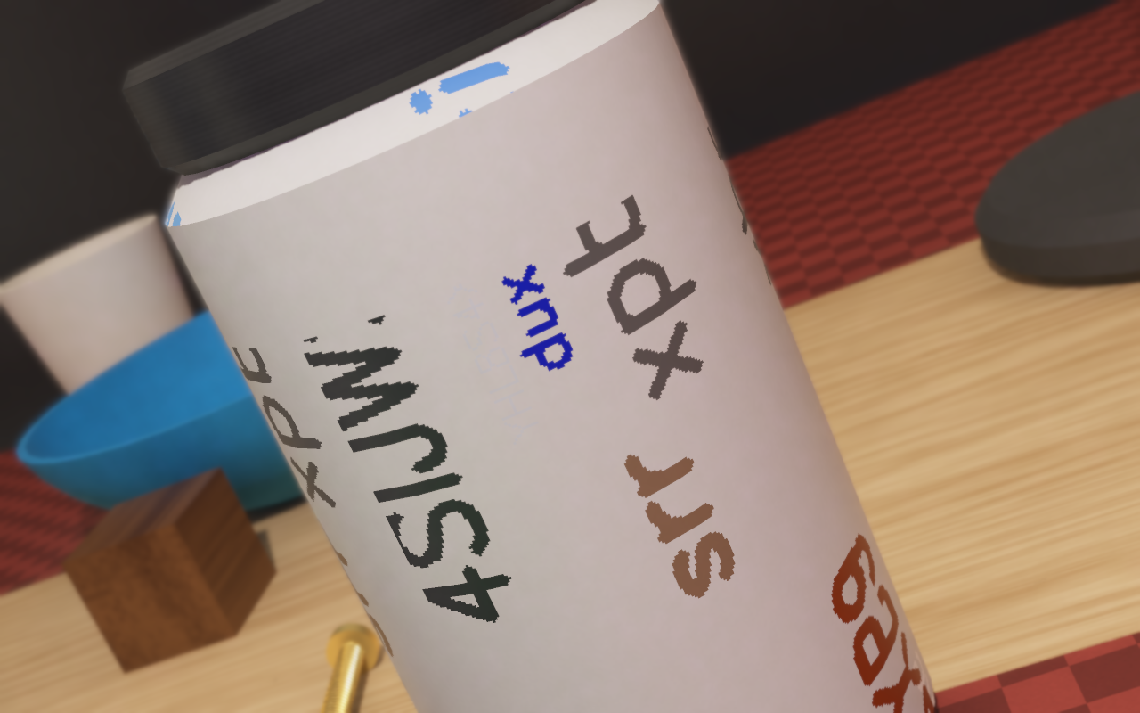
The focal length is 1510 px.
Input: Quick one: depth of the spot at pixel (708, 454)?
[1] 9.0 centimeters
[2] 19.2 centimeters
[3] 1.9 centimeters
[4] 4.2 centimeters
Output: [2]
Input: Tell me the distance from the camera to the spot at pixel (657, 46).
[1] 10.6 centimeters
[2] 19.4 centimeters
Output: [2]
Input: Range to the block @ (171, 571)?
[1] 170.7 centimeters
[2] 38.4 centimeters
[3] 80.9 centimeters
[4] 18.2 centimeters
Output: [2]
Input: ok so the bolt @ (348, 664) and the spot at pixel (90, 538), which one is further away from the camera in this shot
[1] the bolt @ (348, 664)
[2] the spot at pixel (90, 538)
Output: [2]
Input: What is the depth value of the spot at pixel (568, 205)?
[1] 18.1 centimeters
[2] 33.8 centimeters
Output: [1]
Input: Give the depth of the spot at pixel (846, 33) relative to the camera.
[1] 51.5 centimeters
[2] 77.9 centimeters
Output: [2]
